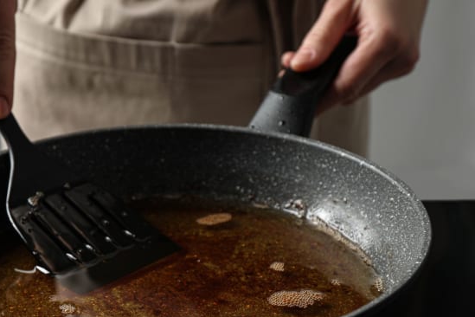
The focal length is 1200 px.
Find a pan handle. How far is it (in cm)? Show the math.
Pixel: (299, 94)
Endpoints: (259, 130), (356, 38)
Size in the image = sqrt((356 - 259)^2 + (130 - 38)^2) = 134 px
Real size ≈ 8.3 cm
Depth = focal length * real size / size in the image = 1200 * 8.3 / 134 = 74.3 cm
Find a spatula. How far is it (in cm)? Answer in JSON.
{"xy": [72, 216], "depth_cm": 69.9}
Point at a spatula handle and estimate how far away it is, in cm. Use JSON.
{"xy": [4, 123], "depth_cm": 69.9}
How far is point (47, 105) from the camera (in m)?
0.897
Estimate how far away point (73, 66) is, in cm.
86.9
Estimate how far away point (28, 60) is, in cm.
88.6
